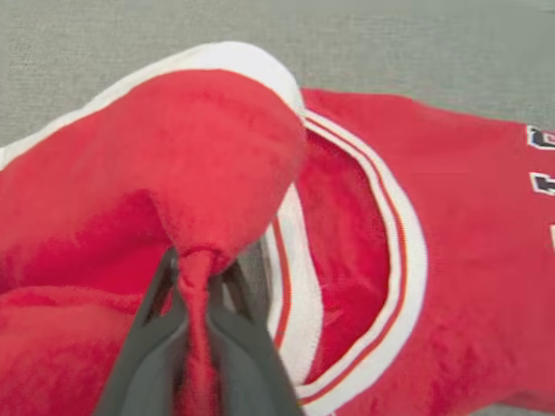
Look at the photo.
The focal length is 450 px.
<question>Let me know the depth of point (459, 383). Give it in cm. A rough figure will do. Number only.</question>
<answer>19</answer>
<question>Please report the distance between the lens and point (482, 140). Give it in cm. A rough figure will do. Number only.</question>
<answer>25</answer>
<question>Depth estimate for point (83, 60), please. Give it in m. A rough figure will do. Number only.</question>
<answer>0.25</answer>
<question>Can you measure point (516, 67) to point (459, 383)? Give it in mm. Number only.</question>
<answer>197</answer>
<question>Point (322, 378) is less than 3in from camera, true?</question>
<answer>Nope</answer>
